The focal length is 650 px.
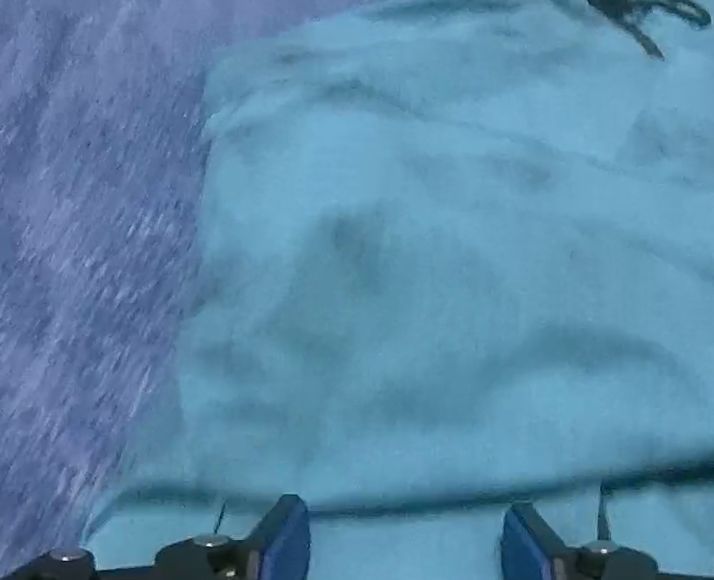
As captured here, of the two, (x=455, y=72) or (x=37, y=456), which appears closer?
(x=37, y=456)

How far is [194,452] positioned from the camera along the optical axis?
0.170 m

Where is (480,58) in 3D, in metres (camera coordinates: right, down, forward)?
(0.069, -0.136, 0.357)

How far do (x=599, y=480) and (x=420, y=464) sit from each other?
0.176 ft

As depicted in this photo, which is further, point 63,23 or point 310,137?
point 63,23

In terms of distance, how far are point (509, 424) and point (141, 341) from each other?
0.124 m

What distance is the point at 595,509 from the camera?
0.561 feet

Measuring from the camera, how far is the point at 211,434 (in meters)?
0.174

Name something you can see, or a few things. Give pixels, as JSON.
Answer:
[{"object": "teal garment", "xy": [564, 233]}]

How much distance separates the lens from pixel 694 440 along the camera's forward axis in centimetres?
17.3

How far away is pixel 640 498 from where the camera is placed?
17.7cm

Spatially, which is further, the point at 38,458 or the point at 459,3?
the point at 459,3

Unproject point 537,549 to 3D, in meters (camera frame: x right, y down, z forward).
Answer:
(0.034, 0.048, 0.111)

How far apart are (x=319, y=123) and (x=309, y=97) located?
0.083 feet

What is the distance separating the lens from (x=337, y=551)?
0.162m

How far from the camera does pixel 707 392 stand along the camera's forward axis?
182mm

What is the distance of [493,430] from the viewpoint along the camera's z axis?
17.8 centimetres

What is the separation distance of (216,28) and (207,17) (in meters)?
0.040
